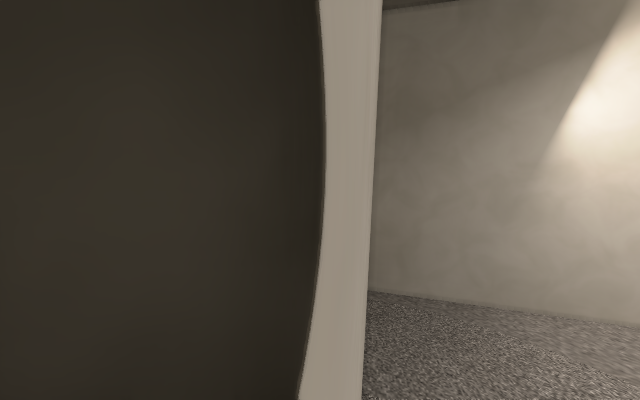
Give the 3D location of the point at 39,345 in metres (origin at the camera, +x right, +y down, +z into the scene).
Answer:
(-0.110, 0.057, 0.089)

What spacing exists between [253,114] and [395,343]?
186.1cm

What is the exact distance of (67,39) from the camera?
92mm

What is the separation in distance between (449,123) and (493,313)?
1.833m

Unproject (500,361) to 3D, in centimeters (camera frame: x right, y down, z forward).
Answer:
(117.3, 105.0, 147.2)

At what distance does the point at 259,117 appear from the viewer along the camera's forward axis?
246 mm

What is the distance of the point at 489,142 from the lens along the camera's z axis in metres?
2.160

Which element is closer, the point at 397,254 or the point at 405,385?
the point at 405,385

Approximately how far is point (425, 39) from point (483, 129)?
106.4 centimetres

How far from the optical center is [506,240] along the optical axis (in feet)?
7.058

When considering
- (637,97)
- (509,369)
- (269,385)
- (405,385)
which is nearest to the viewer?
(269,385)

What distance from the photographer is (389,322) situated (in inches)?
73.35

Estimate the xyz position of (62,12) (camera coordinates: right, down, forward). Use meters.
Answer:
(-0.103, -0.075, 0.090)

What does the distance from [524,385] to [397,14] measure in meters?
3.147

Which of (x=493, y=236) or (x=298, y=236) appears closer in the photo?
(x=298, y=236)

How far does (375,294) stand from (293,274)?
2251mm

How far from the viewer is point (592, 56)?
1964mm

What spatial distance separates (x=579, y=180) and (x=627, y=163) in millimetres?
357

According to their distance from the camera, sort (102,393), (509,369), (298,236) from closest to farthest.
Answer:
1. (102,393)
2. (298,236)
3. (509,369)

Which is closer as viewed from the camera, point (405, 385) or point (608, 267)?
point (405, 385)

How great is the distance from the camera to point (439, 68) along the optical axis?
2239 millimetres

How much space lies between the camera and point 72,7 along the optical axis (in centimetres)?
9.3

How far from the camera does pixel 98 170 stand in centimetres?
10.5
